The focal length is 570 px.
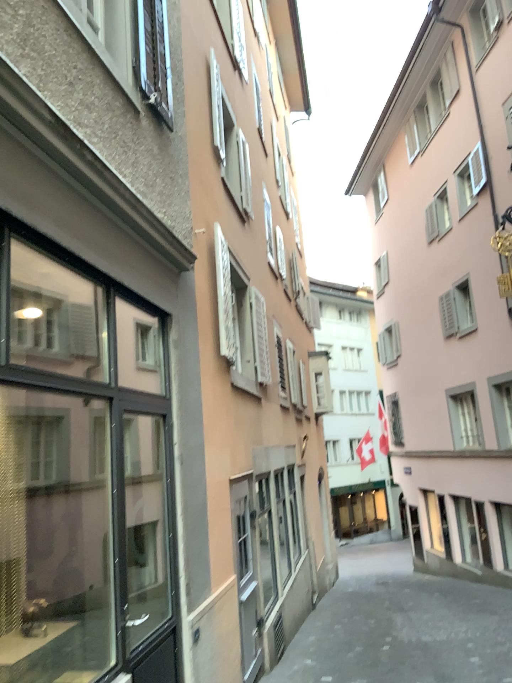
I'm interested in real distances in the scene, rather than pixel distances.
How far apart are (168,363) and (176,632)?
6.47ft

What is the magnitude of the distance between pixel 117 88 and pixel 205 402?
248 centimetres

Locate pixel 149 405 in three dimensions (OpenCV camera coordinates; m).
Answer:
(-0.74, 0.45, 3.92)

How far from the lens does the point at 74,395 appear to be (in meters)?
2.98

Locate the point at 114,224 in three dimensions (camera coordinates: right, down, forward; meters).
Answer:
(-0.90, -0.73, 3.62)

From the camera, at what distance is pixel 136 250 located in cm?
395

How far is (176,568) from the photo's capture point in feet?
14.0

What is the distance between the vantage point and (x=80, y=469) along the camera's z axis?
4.78m

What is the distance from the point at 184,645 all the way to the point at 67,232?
2962mm

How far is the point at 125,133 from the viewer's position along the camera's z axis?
12.9 feet

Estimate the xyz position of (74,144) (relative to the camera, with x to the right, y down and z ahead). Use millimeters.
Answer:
(-928, -994, 2912)

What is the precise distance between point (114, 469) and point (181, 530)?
1.26 metres

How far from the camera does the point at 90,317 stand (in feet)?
11.0

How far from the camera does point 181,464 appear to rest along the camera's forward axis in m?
4.53

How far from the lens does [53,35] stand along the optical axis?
118 inches

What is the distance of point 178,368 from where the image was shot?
472cm
